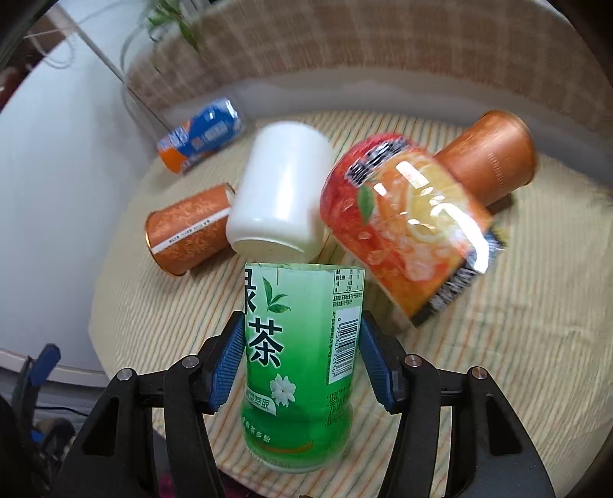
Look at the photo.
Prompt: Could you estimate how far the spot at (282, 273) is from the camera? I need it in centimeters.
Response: 8.9 cm.

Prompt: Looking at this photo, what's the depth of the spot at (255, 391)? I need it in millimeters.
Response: 93 mm.

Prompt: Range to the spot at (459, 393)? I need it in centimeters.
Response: 6.0 cm.

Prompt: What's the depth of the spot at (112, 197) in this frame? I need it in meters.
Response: 0.363 m.

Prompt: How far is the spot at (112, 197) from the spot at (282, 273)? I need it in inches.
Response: 19.4 in.

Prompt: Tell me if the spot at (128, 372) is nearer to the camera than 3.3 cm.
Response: No.

